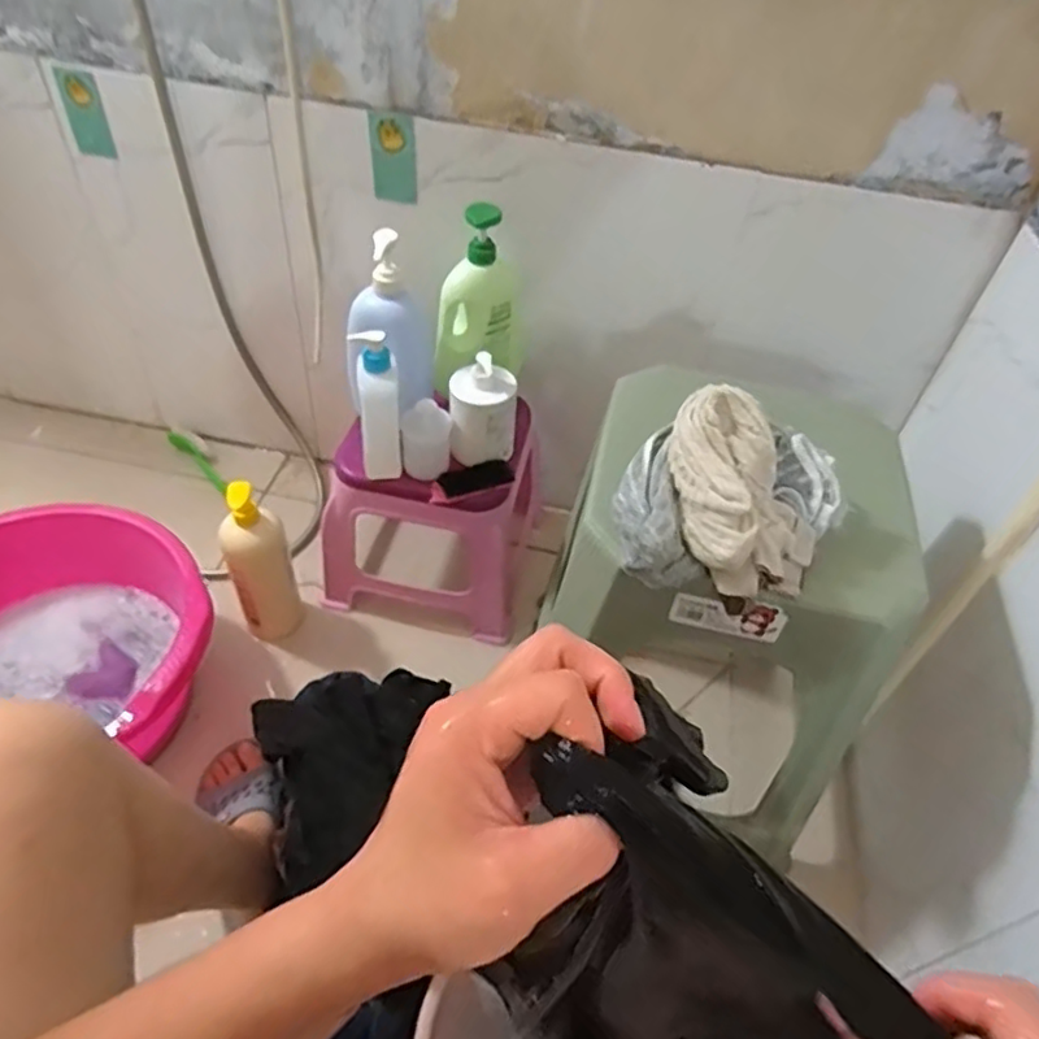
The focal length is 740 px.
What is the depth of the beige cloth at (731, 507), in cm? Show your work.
Edges: (704, 386), (790, 595)
Physical size: about 18.5 cm
Apparent size = sqrt((790 - 704)^2 + (595 - 386)^2) = 226 px
Depth = focal length * physical size / apparent size = 740 * 18.5 / 226 = 60.6 cm
